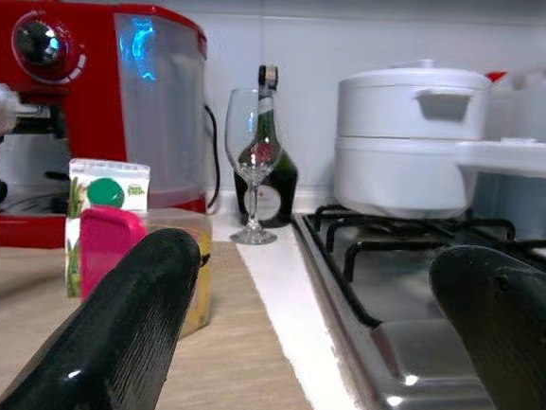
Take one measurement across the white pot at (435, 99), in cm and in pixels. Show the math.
True size ≈ 17.4 cm
Edge pixels: (339, 97), (487, 101)
Apparent size = √((487 - 339)² + (101 - 97)²) = 148 px
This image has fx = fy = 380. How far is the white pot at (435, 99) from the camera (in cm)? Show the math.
Distance = focal length · true size / apparent size = 380 · 17.4 / 148 = 44.7 cm
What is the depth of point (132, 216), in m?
0.229
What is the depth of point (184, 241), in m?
0.092
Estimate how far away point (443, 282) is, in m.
0.098
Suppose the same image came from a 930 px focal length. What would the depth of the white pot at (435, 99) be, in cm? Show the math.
Distance = focal length · true size / apparent size = 930 · 17.4 / 148 = 109.3 cm
